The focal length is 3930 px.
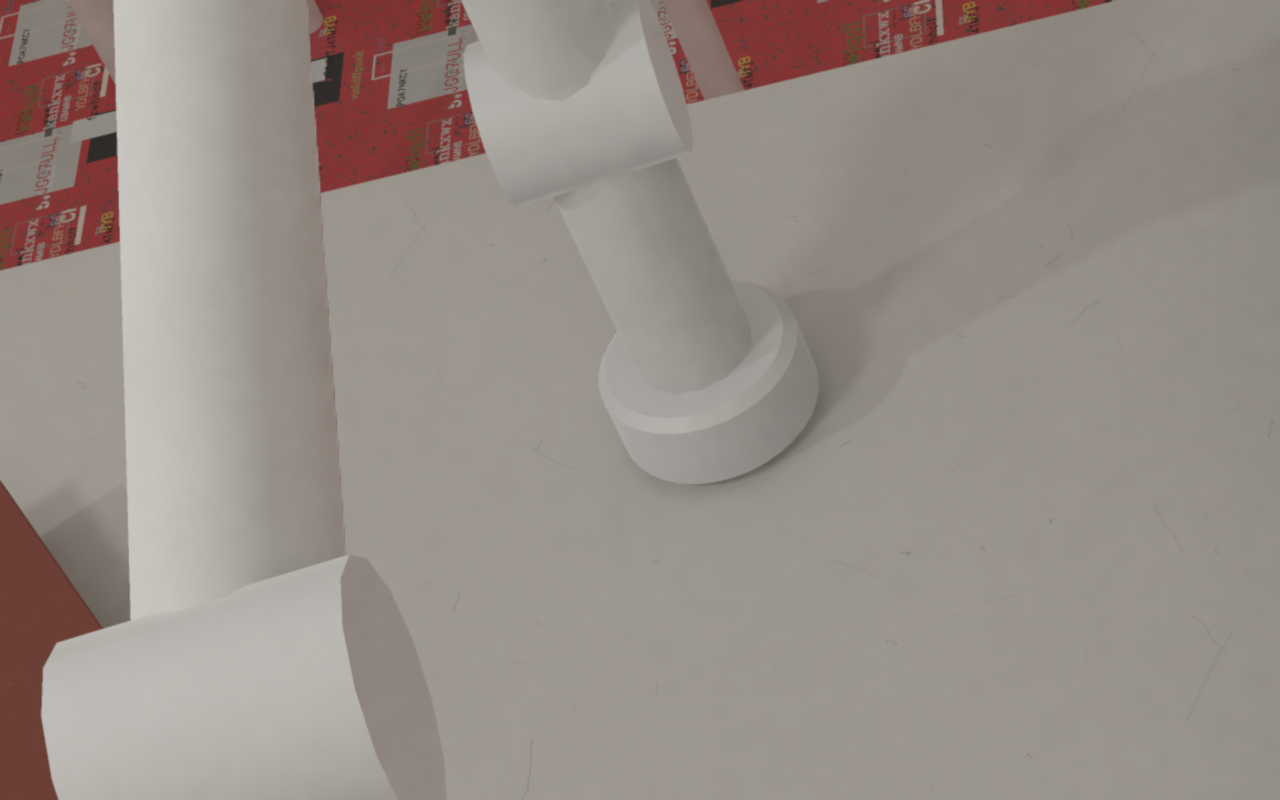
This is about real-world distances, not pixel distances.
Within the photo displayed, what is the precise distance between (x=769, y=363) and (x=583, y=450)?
9.0 cm

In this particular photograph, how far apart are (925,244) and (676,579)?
0.557 ft

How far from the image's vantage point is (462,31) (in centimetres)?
311.1

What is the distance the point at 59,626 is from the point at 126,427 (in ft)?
1.996

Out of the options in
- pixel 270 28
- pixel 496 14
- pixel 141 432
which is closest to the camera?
pixel 141 432

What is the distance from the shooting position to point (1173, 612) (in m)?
1.296

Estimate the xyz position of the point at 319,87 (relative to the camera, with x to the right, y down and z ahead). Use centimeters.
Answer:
(-25.4, -24.8, 312.2)

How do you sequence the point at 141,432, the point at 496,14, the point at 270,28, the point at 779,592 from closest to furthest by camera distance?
the point at 141,432, the point at 270,28, the point at 496,14, the point at 779,592

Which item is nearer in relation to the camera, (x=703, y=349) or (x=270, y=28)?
(x=270, y=28)

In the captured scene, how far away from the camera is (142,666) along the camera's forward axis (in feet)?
2.466

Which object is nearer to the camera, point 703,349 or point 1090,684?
point 1090,684

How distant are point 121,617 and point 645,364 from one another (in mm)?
227

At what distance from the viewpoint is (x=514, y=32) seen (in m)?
1.277

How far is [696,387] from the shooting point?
138.9 centimetres

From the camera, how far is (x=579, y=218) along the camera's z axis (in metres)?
1.337

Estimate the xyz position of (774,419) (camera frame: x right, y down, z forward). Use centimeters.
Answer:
(4.8, 0.7, 139.2)

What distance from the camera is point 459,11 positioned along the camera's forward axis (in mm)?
3130

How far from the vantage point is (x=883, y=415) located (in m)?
1.402

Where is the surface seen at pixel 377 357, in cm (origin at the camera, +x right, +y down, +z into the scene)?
(-10.1, -1.6, 151.3)

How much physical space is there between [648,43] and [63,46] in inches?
80.47

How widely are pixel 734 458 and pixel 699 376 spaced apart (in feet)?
0.107

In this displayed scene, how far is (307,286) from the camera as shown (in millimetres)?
827
